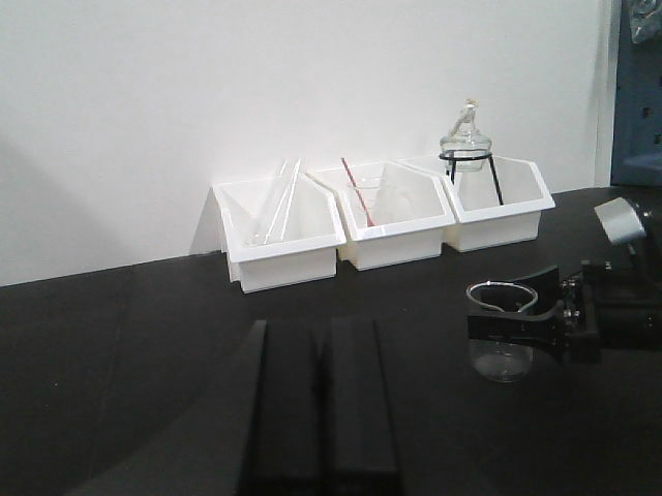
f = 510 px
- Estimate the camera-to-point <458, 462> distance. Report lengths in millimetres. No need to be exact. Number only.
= 71
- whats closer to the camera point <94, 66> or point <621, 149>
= point <94, 66>
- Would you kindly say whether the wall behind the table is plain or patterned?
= Plain white
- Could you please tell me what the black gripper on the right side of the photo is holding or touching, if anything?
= Its jaws are around a clear glass container.
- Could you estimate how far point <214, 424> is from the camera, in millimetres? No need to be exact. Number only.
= 77
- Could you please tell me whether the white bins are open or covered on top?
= Open on top
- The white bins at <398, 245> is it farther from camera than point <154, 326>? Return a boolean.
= True
